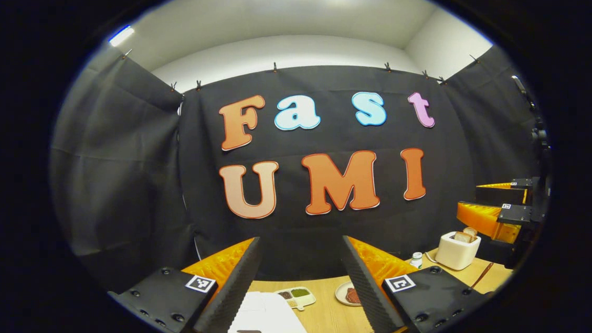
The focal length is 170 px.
<question>Could you estimate how far pixel (355, 185) is from the camera?</question>
<answer>28.4 in.</answer>
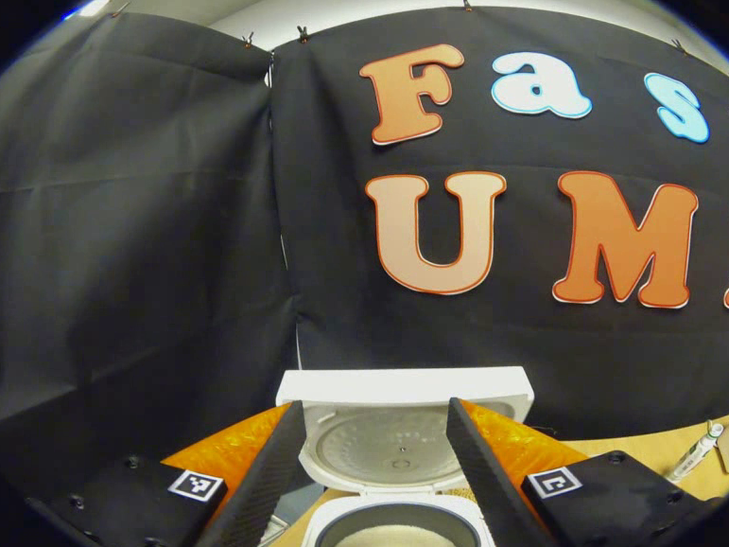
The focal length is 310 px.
<question>Could you estimate how far pixel (451, 508) is from the camera?</question>
<answer>10.7 in.</answer>
